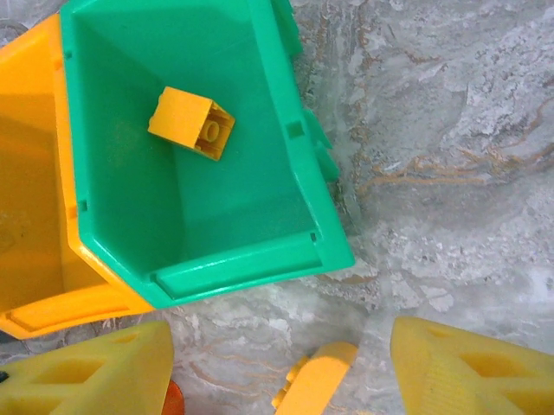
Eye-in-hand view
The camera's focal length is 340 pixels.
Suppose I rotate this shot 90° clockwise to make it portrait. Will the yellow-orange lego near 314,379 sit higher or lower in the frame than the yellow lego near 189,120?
lower
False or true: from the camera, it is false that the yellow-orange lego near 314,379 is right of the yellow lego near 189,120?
false
